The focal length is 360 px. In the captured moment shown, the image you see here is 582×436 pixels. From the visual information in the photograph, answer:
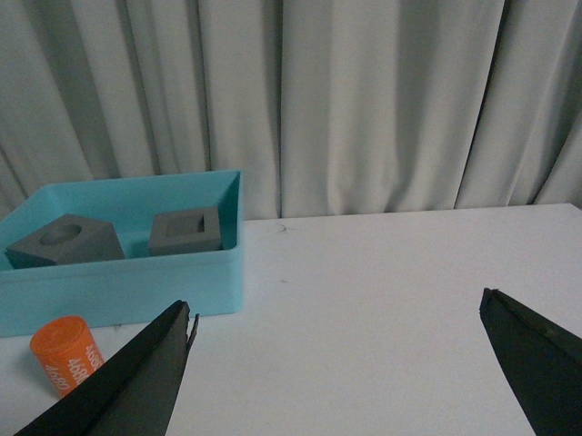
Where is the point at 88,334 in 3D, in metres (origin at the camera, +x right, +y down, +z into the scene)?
(-0.194, 0.107, 0.343)

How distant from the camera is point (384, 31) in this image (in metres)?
0.502

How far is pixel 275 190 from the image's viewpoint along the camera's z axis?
2.088 feet

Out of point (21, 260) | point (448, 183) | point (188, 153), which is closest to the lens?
point (21, 260)

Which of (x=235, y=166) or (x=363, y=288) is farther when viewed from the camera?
(x=235, y=166)

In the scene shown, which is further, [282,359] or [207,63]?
[207,63]

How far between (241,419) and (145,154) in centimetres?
42.4

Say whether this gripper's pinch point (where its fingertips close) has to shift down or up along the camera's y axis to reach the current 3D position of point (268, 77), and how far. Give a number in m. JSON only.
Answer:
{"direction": "up", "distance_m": 0.236}

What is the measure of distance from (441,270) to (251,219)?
0.329 meters

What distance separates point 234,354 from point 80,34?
1.500 ft

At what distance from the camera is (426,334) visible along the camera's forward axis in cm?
42.5

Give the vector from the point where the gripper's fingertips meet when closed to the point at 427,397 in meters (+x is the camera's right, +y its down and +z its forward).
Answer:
(0.128, 0.152, 0.257)

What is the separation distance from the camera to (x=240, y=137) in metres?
0.573

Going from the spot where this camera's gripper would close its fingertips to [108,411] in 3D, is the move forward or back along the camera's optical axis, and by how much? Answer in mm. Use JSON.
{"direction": "back", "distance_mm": 37}

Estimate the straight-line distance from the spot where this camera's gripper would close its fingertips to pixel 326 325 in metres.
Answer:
0.358

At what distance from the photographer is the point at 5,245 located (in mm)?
472

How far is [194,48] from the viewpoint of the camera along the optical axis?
508 mm

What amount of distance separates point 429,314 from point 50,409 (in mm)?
452

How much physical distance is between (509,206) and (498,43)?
0.301 m

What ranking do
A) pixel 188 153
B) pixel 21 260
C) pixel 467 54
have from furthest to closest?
pixel 188 153 → pixel 467 54 → pixel 21 260

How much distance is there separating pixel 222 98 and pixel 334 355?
0.386 m

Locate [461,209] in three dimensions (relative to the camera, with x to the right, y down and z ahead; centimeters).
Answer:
(31.6, -2.4, 67.0)

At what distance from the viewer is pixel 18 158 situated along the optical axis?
571mm

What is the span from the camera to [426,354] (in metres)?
0.401

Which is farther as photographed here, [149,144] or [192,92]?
[149,144]

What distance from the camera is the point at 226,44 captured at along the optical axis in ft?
1.624

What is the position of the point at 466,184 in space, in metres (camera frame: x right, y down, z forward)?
(0.313, -0.067, 0.643)
